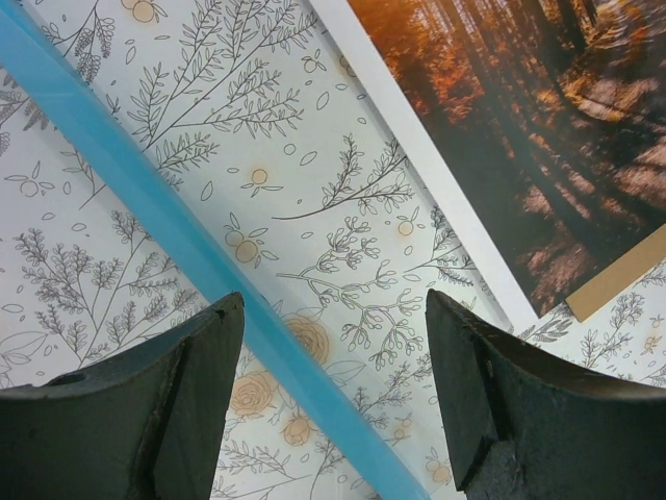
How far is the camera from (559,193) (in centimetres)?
25.0

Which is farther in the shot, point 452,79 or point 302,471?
point 302,471

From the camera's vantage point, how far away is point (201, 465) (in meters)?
0.10

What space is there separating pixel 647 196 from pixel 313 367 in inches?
9.39

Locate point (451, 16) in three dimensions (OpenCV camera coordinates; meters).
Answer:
(0.061, -0.128, 0.221)

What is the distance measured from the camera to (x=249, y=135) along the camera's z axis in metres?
0.22

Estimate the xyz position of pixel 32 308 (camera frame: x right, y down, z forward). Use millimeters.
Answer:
(-165, 31, 217)

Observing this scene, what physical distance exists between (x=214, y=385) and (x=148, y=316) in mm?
135

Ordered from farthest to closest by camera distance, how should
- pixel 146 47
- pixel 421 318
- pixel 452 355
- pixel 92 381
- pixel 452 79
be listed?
pixel 421 318
pixel 452 79
pixel 146 47
pixel 452 355
pixel 92 381

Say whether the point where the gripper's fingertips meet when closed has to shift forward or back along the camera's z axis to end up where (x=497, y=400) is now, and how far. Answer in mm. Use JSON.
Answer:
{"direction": "back", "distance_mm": 65}

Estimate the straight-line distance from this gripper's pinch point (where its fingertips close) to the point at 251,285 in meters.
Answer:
0.09

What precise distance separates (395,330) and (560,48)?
19.2 centimetres

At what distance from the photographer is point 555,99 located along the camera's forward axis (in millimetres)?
239

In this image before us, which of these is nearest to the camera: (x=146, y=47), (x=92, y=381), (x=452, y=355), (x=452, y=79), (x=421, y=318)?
(x=92, y=381)

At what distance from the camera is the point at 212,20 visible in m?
0.21

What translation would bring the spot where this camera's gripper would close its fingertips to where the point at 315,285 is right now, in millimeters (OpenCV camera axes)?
(-12, 1, 91)

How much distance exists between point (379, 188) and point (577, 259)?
13.8 centimetres

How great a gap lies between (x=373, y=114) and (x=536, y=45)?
10.3 cm

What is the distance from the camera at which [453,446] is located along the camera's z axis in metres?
0.12

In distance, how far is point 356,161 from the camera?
23.1 cm

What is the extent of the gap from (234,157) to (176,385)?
15.6 cm

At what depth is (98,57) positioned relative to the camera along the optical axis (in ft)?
0.66

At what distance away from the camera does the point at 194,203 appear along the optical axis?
0.22 m

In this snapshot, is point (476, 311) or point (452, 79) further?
point (476, 311)

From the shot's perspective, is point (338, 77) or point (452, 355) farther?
point (338, 77)

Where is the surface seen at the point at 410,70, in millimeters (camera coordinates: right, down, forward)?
(39, -99, 223)

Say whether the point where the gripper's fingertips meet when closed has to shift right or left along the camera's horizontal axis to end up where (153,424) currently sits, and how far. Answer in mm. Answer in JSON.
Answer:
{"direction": "left", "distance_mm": 34}
